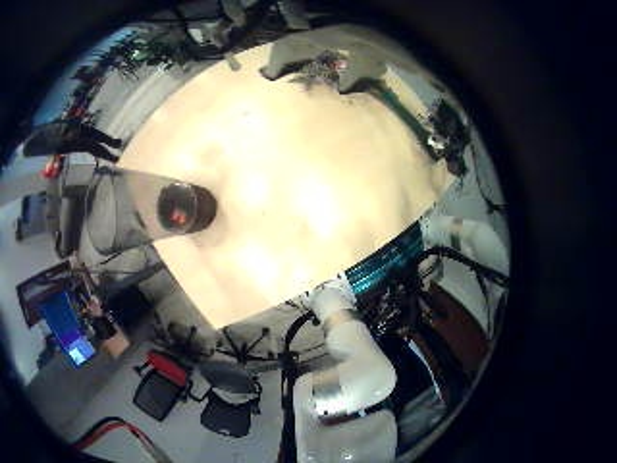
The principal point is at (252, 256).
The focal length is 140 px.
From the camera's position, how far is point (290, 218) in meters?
0.325

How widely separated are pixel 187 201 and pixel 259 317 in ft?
4.302

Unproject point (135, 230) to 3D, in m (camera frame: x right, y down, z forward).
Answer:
(-0.146, -0.033, 0.151)

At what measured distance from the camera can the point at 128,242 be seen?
0.149 metres

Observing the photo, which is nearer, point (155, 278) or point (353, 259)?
point (353, 259)

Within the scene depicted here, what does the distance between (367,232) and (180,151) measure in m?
0.541

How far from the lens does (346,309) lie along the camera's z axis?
28.6 centimetres

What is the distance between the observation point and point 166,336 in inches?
68.04

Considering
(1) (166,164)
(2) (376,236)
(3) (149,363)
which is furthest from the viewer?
(3) (149,363)

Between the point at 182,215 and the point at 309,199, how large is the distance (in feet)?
0.886

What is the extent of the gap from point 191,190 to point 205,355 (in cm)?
205.2

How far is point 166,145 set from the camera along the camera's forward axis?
32.3 centimetres

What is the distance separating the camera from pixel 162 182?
0.187 m

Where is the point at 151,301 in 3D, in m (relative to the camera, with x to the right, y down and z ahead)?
(-1.291, 0.585, 1.583)

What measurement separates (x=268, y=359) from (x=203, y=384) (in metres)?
0.873

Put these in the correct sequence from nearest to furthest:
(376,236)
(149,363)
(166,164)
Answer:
(376,236)
(166,164)
(149,363)

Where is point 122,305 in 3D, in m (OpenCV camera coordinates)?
(-1.470, 0.561, 1.238)

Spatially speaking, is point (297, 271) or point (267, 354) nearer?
point (297, 271)

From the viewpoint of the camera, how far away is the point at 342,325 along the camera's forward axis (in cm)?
24.6

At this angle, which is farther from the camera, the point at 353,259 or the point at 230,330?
the point at 230,330

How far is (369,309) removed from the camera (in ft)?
1.388

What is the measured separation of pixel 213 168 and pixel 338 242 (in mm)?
360

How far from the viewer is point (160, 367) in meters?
1.141
